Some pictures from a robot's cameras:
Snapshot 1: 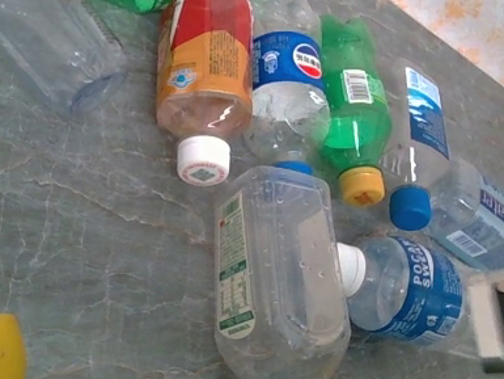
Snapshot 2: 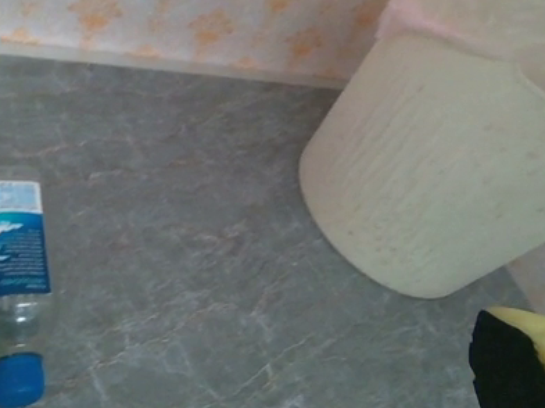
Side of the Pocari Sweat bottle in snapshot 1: right.
